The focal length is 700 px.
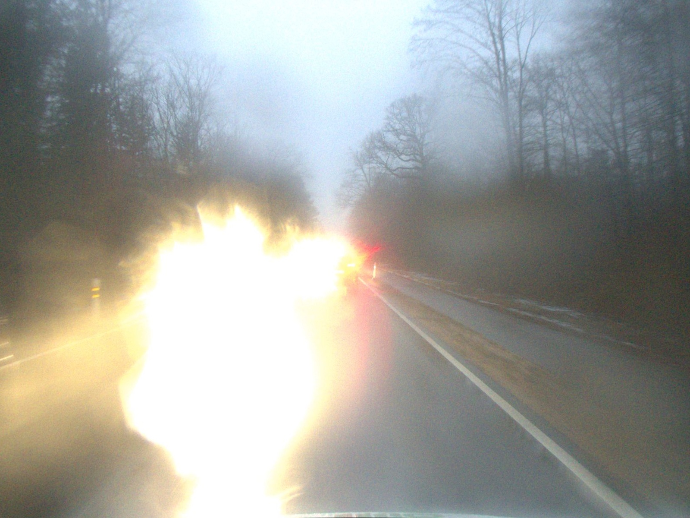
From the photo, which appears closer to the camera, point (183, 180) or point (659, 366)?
point (659, 366)

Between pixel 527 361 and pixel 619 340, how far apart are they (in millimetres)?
3524

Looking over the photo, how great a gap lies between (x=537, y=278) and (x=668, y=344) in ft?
56.6

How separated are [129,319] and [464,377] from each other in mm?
11426

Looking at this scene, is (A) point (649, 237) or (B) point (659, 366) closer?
(B) point (659, 366)

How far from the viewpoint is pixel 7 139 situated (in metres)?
20.9

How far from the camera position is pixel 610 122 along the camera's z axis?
22.9 meters

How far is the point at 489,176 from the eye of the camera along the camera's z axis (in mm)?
40303

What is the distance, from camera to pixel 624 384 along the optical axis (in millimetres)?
8967

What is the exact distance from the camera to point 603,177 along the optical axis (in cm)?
2398

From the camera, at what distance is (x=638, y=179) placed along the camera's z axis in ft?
69.5

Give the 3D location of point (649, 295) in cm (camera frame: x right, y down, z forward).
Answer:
(827, 94, 1881)

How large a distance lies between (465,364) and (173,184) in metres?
41.3

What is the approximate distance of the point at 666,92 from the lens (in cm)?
1821

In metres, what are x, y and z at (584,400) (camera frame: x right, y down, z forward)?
(2.73, 1.54, 7.93)

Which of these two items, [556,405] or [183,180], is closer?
[556,405]

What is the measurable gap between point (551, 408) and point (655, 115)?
44.9 feet

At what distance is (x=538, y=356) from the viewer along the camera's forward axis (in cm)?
1129

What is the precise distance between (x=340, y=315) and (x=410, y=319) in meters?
11.7

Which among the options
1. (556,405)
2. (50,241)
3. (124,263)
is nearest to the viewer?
(556,405)

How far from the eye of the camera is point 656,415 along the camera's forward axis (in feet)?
23.8

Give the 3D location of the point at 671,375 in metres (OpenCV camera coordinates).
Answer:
(4.66, 1.58, 9.90)

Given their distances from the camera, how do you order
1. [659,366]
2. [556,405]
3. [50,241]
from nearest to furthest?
[556,405] < [659,366] < [50,241]
